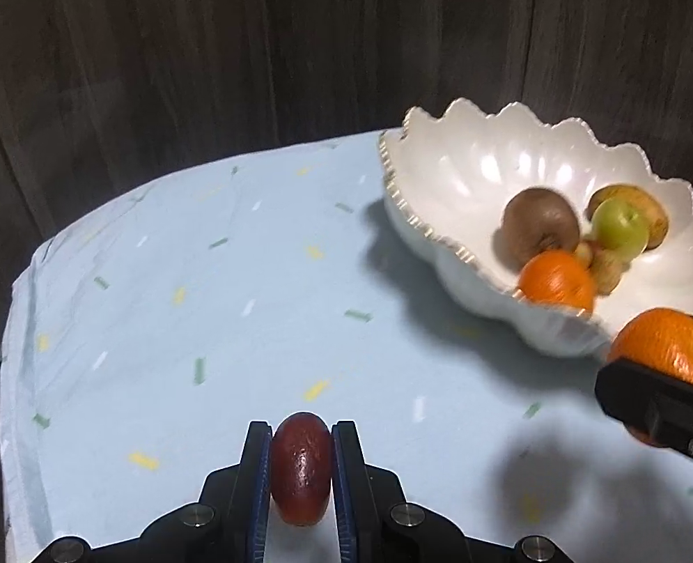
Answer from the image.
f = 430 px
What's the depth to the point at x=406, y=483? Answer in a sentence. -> The point at x=406, y=483 lies at roughly 7.1 inches from the camera.
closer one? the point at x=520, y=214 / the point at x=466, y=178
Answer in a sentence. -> Of the point at x=520, y=214 and the point at x=466, y=178, the lower depth value goes to the point at x=520, y=214.
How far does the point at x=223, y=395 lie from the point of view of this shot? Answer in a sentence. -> From the look of it, the point at x=223, y=395 is 8.3 inches from the camera.
